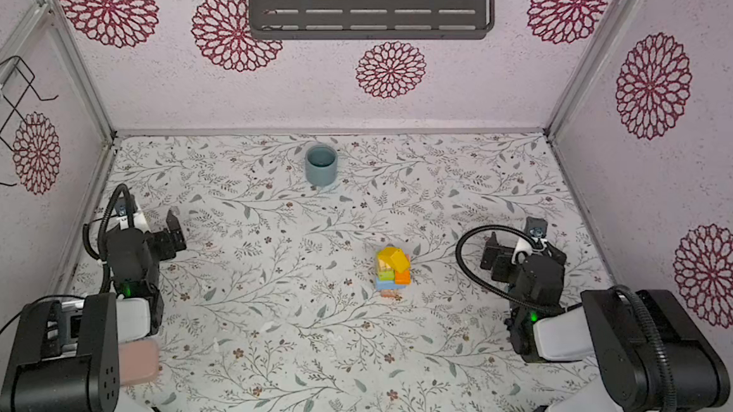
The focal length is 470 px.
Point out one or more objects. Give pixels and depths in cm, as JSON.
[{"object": "yellow triangular block", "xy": [394, 259], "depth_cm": 88.3}, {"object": "teal cup", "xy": [321, 162], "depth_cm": 111.6}]
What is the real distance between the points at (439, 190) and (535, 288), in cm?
42.2
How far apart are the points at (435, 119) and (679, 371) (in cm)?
88.7
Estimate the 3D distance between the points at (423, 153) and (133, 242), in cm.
75.0
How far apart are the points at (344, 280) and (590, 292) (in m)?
0.510
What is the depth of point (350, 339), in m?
0.894
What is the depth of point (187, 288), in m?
0.960
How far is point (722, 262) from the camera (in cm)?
78.2
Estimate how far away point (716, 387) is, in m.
0.456
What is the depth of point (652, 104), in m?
0.938
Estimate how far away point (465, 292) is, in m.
0.956
